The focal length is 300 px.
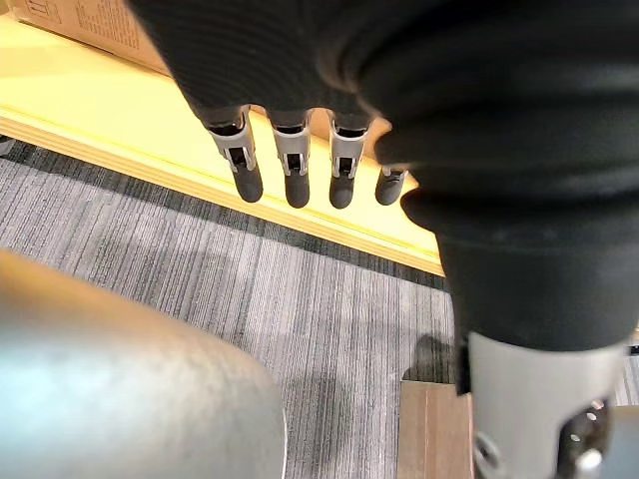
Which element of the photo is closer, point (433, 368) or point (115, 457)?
point (115, 457)

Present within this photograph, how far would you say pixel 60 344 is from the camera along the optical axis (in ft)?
0.30

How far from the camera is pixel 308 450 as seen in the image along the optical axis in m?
0.53

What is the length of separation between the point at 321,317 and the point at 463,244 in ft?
1.88

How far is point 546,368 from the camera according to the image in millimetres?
59

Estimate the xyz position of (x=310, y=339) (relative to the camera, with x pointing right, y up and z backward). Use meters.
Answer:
(-0.039, -0.177, -0.591)

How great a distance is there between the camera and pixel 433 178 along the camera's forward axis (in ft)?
0.21

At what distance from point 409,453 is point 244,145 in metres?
0.68

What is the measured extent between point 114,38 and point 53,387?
494 mm

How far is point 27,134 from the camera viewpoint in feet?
1.19

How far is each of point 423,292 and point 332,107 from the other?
0.70 meters

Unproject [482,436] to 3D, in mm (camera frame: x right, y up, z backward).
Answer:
(36, -44, -72)

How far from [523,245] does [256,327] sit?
55.0 cm

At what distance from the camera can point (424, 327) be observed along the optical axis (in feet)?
2.33

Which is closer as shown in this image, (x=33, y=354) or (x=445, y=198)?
(x=445, y=198)

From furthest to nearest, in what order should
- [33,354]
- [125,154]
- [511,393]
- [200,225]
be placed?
[200,225], [125,154], [33,354], [511,393]

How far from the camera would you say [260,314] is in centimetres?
56.6

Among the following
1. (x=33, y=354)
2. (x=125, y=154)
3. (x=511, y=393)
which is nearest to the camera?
(x=511, y=393)

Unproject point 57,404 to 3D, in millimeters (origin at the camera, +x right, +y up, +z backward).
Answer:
(-79, -45, -87)

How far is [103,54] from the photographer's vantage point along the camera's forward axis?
0.41 m

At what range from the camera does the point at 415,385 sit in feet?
2.14

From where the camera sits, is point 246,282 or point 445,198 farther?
point 246,282

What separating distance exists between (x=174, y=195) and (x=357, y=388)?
513mm
